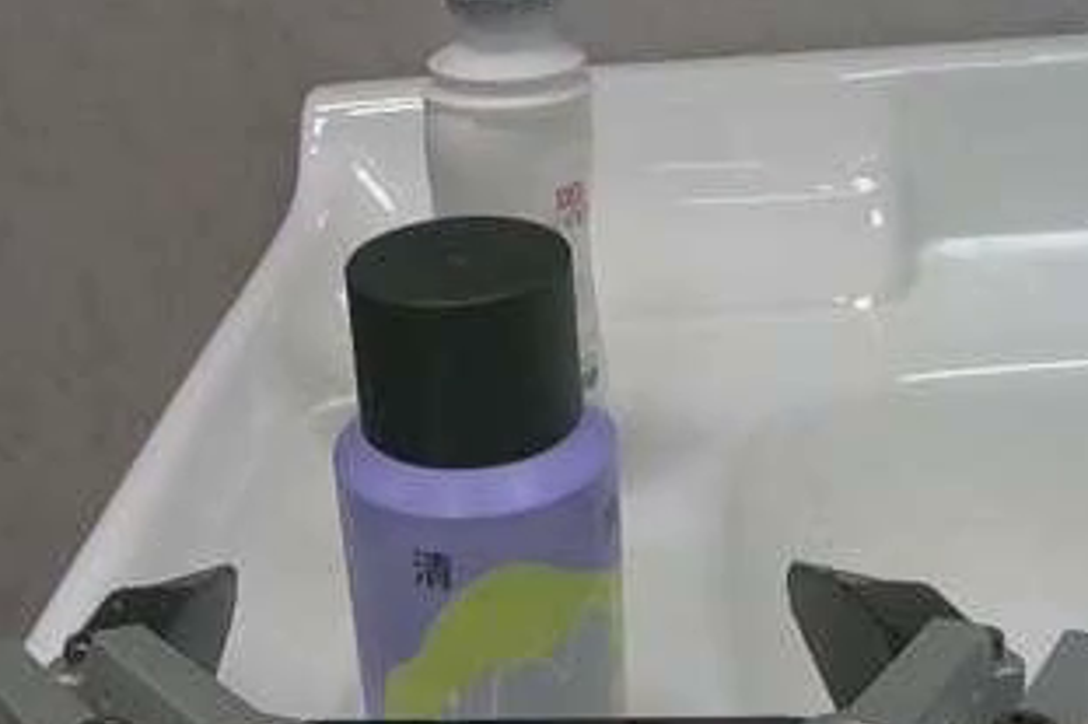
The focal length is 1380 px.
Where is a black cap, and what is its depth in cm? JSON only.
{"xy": [460, 302], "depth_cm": 18.9}
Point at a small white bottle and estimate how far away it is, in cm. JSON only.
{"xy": [505, 89], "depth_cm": 30.4}
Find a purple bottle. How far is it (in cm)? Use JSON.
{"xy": [477, 466], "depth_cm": 19.6}
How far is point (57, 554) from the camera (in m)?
0.630
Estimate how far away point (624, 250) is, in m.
0.480
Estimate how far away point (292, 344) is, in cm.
40.1
